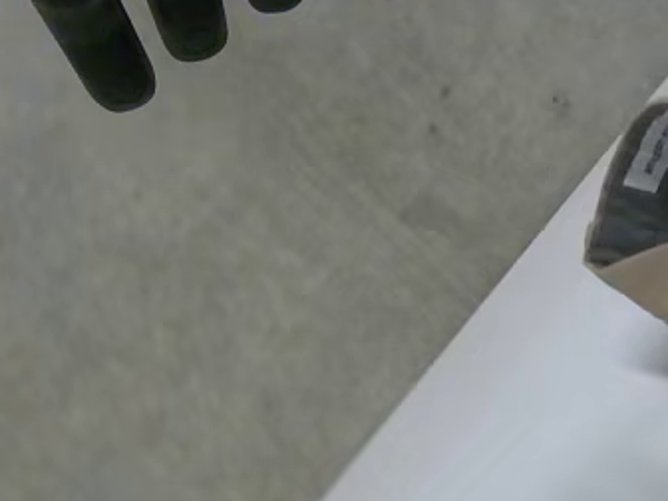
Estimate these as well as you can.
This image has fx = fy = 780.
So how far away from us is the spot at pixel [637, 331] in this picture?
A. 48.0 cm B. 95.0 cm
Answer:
A
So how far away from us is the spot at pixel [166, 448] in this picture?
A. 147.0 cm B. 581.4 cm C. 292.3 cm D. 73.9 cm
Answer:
D
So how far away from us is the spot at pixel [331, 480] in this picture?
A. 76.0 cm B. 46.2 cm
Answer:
A
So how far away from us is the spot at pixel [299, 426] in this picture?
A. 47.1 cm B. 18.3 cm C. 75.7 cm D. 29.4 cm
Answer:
C
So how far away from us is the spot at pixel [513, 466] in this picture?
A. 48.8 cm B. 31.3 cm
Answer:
A
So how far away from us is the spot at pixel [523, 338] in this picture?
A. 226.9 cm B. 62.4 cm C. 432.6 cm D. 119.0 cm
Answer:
B
